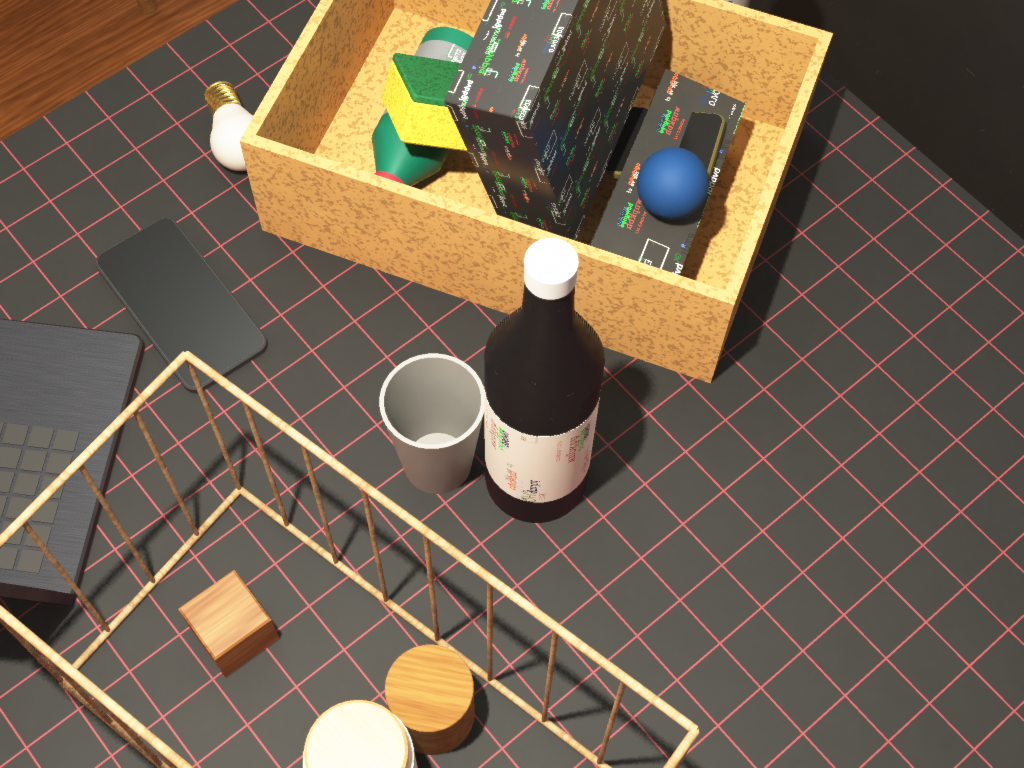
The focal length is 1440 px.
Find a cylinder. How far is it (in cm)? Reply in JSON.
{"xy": [432, 697], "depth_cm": 92.8}
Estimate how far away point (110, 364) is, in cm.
109.5
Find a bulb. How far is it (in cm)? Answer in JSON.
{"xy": [227, 124], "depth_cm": 115.5}
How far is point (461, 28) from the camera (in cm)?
125.9
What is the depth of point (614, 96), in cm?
106.3
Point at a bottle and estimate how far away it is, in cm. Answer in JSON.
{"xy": [542, 392], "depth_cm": 87.8}
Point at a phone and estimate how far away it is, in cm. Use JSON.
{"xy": [180, 301], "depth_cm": 112.5}
